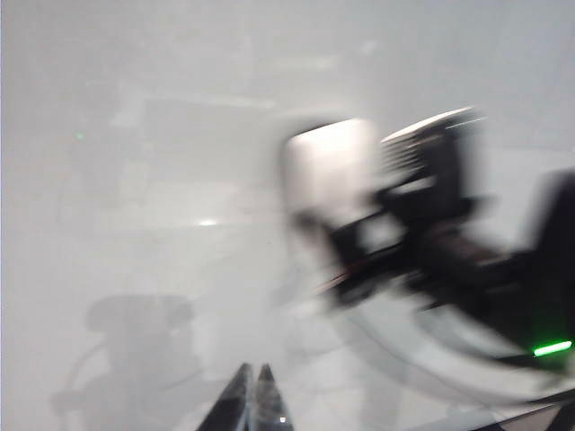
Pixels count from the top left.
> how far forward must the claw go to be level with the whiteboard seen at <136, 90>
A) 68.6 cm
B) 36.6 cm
B
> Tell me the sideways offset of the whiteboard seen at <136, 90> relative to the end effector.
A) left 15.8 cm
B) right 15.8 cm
A
